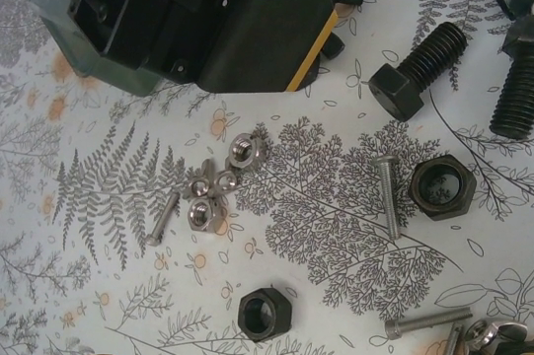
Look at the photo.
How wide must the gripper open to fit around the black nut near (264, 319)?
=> 3 centimeters
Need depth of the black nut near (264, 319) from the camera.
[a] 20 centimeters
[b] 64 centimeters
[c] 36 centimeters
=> [a]
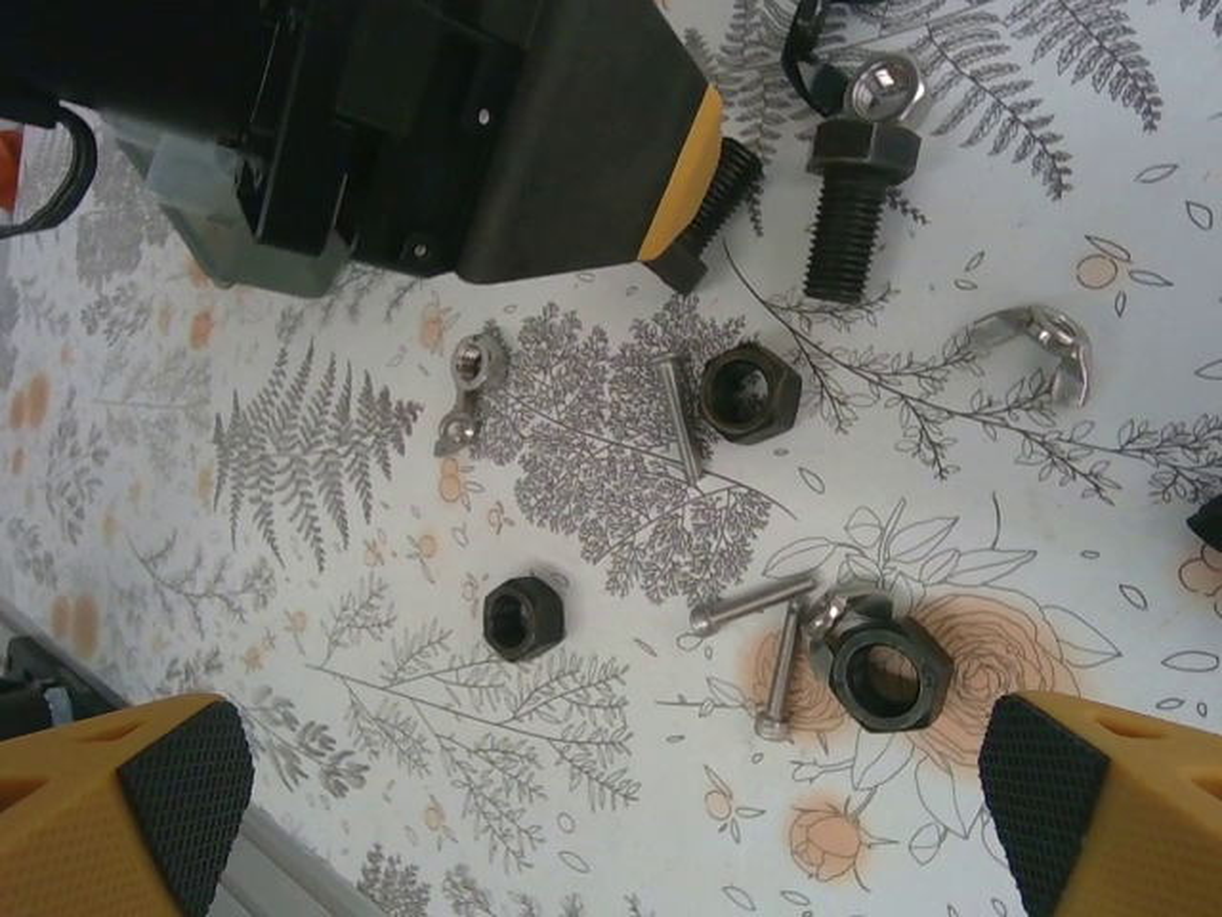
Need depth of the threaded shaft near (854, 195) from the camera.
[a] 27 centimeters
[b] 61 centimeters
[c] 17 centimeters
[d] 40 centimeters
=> [c]
